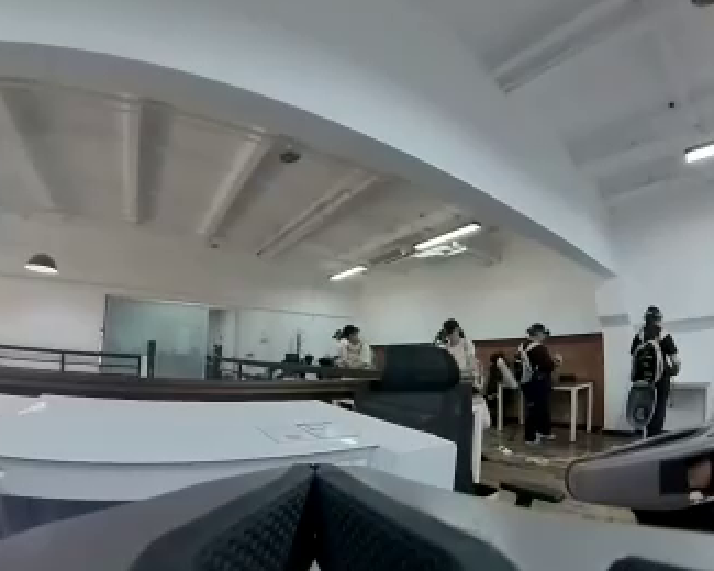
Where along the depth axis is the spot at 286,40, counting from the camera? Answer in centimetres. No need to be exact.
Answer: 139cm
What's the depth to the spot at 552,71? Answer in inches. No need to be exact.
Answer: 99in
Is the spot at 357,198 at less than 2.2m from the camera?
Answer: no
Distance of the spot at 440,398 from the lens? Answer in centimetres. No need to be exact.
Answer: 123cm
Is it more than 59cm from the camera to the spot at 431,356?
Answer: yes
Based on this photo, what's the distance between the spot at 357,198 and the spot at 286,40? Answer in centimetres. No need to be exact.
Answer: 304cm
